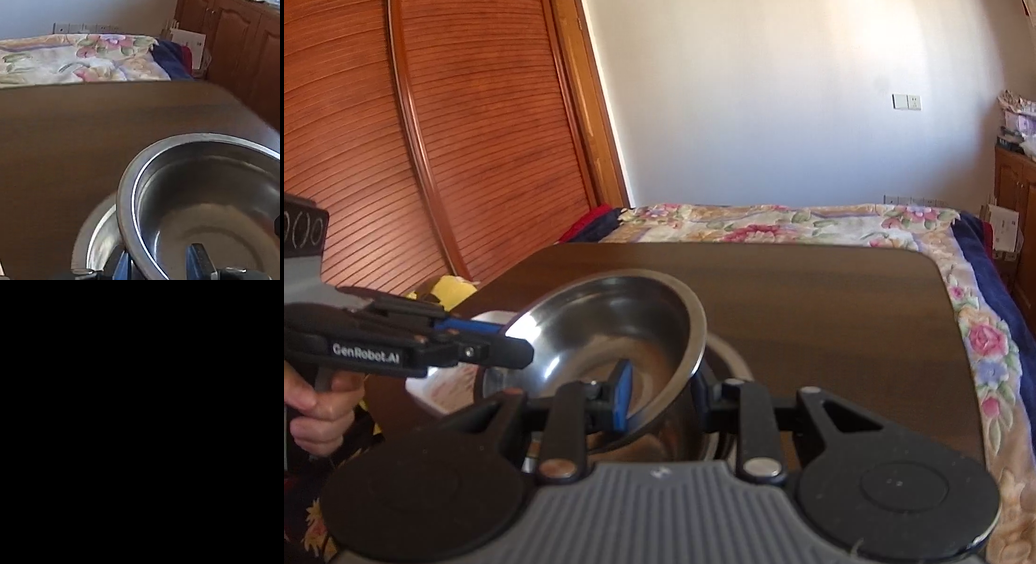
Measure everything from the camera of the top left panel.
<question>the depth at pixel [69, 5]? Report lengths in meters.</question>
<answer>That's 2.094 meters.</answer>
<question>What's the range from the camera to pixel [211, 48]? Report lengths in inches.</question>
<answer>Approximately 82.1 inches.</answer>
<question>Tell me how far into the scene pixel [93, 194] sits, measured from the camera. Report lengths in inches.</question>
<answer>I'd say 12.9 inches.</answer>
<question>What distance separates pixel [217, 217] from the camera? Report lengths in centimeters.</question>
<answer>It's about 21.7 centimeters away.</answer>
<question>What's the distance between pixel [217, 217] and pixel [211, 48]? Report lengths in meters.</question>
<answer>About 1.983 meters.</answer>
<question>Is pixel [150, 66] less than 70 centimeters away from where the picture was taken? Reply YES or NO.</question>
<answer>NO</answer>
